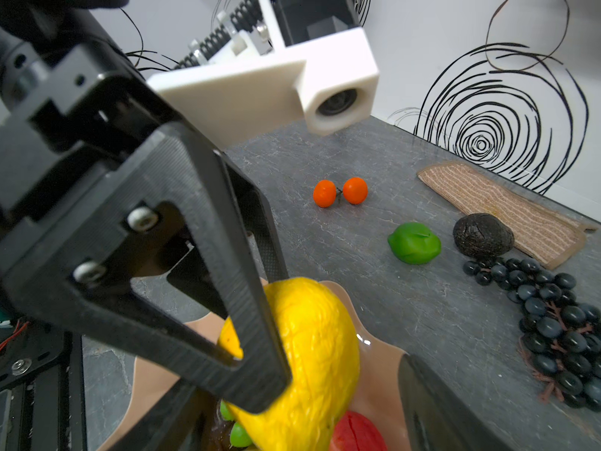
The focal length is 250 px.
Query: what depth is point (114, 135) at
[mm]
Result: 82
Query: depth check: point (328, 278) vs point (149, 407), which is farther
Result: point (328, 278)
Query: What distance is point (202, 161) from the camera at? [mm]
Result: 75
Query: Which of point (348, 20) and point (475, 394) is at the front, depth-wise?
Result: point (348, 20)
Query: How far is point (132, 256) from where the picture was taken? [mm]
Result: 81
